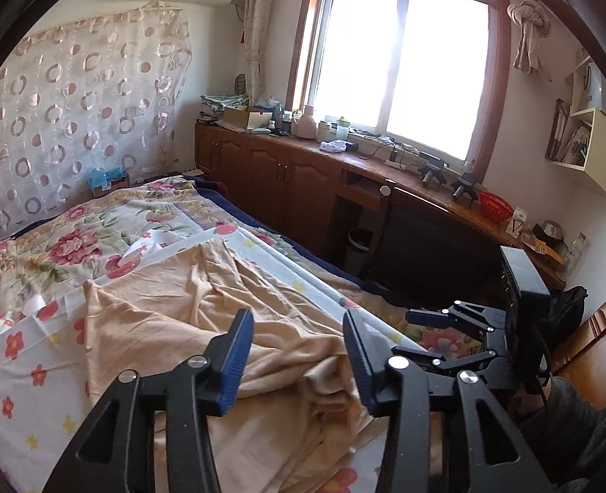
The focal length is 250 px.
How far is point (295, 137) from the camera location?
5.294 ft

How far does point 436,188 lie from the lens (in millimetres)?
1164

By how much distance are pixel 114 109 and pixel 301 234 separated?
1.746 meters

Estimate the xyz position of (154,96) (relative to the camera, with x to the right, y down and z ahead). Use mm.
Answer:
(-1163, -1205, 1414)

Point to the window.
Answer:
(399, 67)

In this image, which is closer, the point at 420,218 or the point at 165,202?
the point at 420,218

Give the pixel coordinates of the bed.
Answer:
(45,346)

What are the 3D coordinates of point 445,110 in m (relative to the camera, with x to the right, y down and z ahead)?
(0.891, -0.857, 1.163)

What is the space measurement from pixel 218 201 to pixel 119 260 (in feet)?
1.945

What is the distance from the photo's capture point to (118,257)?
2.312 ft

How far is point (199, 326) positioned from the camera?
27.5cm

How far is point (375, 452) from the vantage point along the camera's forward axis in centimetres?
18.1

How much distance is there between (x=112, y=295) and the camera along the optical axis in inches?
11.06

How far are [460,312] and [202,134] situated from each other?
2232mm

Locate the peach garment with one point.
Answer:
(165, 326)

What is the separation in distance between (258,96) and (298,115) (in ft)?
1.599

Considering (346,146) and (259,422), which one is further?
(346,146)

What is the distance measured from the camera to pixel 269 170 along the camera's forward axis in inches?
61.12

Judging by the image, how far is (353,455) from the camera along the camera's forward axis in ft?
0.587
